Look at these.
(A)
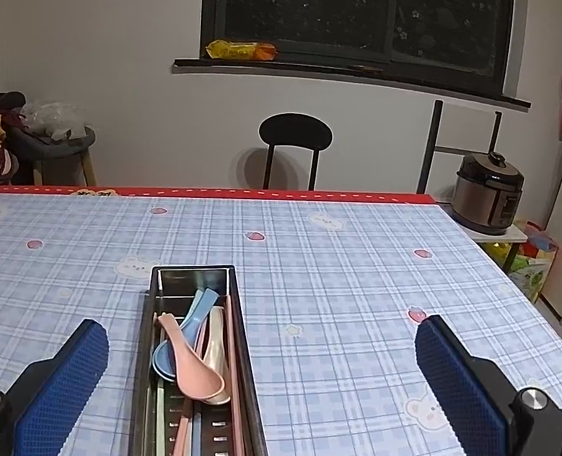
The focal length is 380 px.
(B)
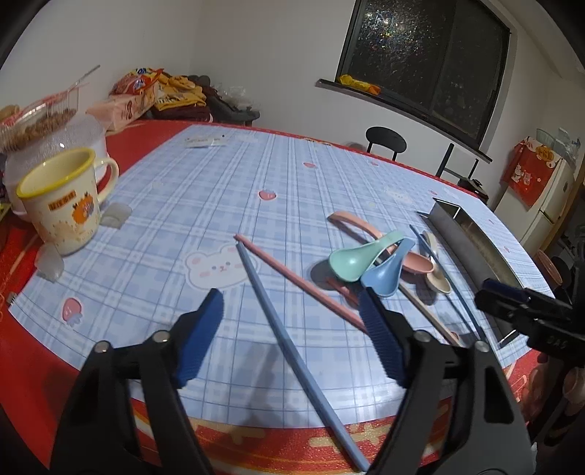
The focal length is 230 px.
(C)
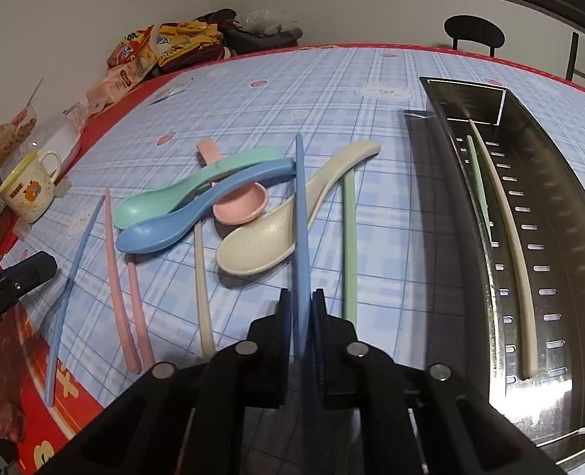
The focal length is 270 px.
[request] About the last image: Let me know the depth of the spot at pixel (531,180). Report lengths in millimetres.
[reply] around 147 millimeters
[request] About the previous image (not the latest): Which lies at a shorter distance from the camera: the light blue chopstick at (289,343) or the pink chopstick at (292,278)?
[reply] the light blue chopstick
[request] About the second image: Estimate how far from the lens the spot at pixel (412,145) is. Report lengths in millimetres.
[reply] around 1295 millimeters
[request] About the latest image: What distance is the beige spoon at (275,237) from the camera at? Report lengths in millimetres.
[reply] around 153 millimeters
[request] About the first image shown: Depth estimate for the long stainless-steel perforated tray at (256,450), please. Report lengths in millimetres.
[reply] around 248 millimeters
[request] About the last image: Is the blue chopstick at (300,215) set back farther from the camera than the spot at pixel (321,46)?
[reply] no
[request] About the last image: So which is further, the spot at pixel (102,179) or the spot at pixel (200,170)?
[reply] the spot at pixel (102,179)
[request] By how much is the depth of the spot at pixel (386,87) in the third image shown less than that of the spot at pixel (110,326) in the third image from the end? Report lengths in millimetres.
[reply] 112 millimeters
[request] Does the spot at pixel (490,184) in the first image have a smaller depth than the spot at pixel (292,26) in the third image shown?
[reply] no
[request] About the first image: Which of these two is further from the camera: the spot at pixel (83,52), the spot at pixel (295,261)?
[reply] the spot at pixel (83,52)
